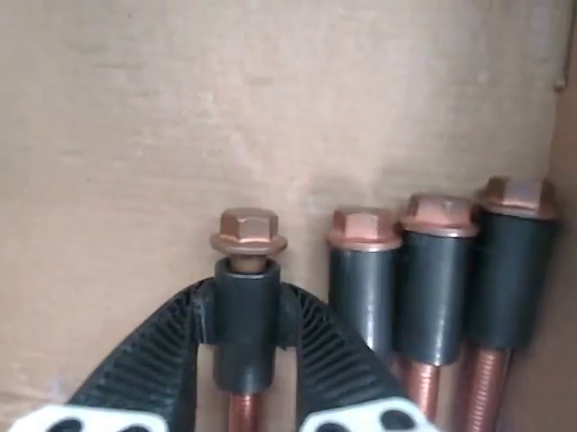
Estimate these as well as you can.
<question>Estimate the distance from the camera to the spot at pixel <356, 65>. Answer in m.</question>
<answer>roughly 0.121 metres</answer>
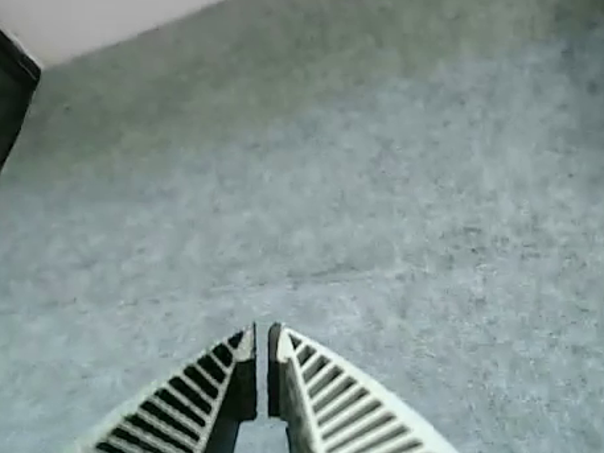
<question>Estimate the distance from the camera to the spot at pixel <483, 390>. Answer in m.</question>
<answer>roughly 0.238 metres</answer>
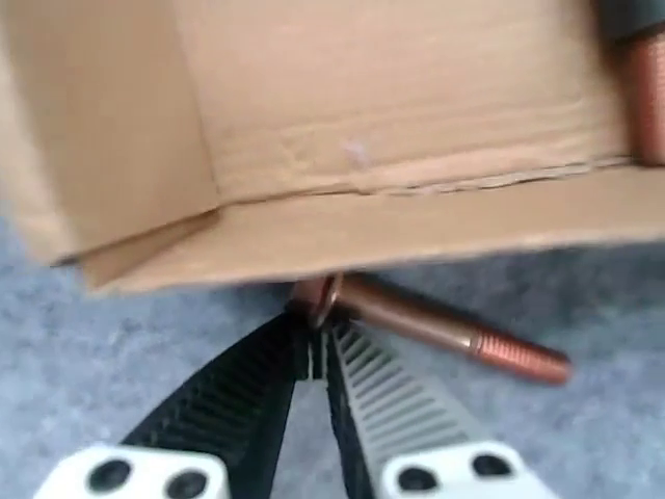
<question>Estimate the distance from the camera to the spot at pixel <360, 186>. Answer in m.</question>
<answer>roughly 0.113 metres</answer>
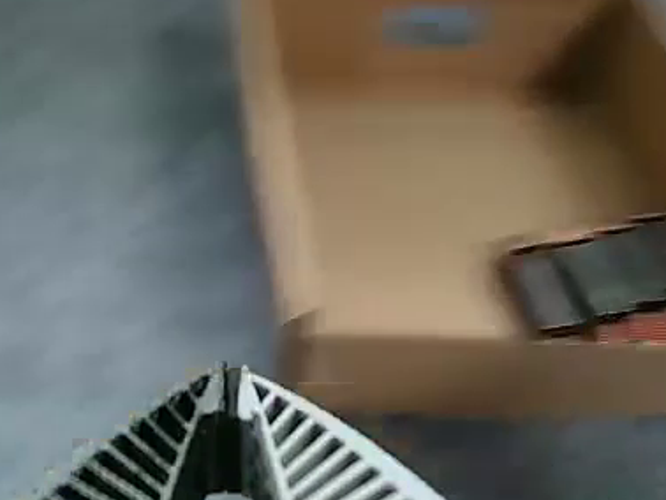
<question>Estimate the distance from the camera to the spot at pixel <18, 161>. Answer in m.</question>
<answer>roughly 0.327 metres</answer>
